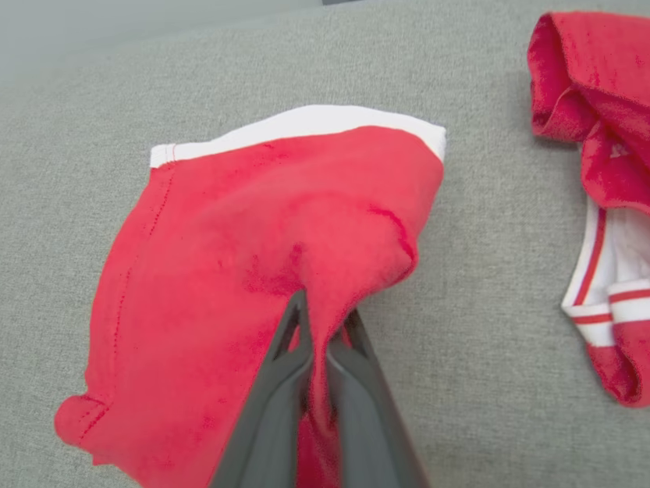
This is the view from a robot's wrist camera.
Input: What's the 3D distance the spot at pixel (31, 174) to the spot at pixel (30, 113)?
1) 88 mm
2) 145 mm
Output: 1
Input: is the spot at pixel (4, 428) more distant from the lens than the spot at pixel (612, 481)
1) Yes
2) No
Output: 1
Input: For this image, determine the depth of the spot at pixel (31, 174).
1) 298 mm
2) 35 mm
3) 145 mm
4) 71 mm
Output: 1
